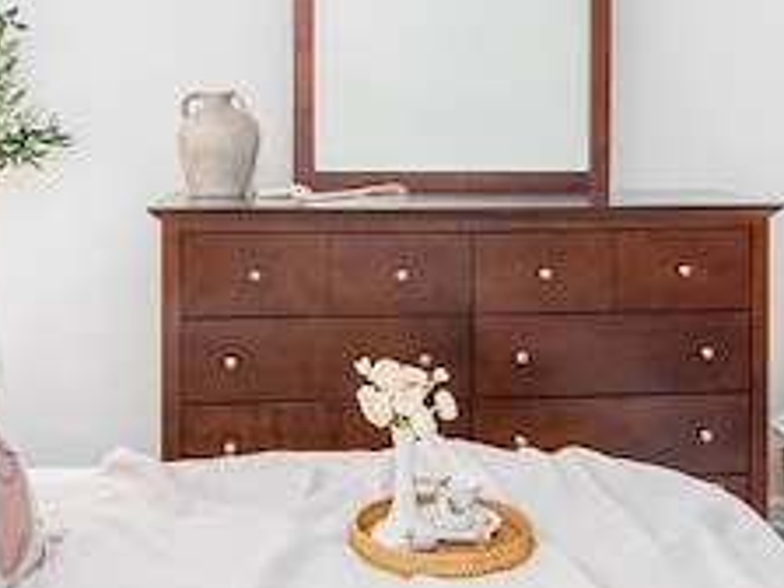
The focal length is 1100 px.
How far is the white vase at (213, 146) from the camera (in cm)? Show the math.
Edge pixels: (219, 90), (219, 201)
Actual size ≈ 28.9 cm
Size in the image = 201 - 90 = 111 px
Distance from the camera = focal length * actual size / size in the image = 1100 * 28.9 / 111 = 286.4 cm
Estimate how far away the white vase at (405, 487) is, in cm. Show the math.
Edge pixels: (403, 428), (403, 553)
Actual size ≈ 17.4 cm
Size in the image = 553 - 428 = 125 px
Distance from the camera = focal length * actual size / size in the image = 1100 * 17.4 / 125 = 153.1 cm
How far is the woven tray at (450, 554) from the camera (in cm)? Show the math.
Edge pixels: (346, 537), (537, 540)
Actual size ≈ 25.1 cm
Size in the image = sqrt((537 - 346)^2 + (540 - 537)^2) = 191 px
Distance from the camera = focal length * actual size / size in the image = 1100 * 25.1 / 191 = 144.6 cm
